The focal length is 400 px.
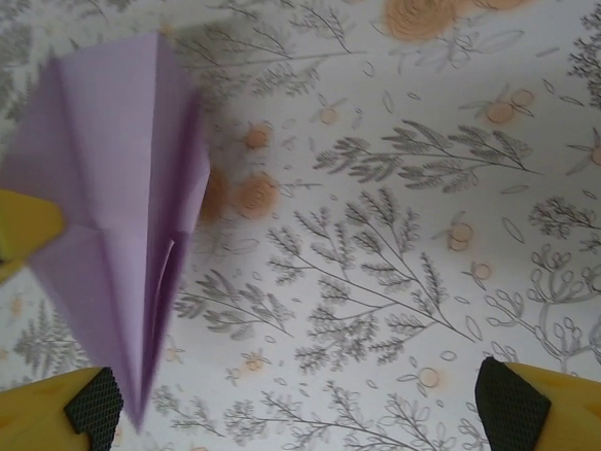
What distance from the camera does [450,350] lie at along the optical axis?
7.26 inches

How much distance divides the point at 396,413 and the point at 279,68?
0.21 meters

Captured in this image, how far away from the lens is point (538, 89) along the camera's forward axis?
18.6 centimetres

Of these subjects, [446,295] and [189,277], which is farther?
[189,277]

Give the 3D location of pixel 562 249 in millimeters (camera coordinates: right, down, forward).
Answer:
(112, 10, 172)

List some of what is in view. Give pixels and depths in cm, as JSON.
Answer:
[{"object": "paper plane", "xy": [118, 210], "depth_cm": 20.4}]

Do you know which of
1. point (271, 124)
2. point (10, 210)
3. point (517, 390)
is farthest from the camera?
point (271, 124)

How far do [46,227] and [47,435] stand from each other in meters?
0.15

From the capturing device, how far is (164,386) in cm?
25.4

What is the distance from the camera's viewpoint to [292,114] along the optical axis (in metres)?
0.24

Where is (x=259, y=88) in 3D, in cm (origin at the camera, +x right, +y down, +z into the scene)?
(-2.6, -8.9, 26.0)

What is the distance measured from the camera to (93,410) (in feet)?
0.27

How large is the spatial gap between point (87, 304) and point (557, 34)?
25.4 cm

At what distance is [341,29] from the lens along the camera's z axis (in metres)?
0.24

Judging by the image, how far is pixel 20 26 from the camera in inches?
16.44

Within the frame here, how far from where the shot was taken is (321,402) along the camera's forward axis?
207mm

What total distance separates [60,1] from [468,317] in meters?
0.46
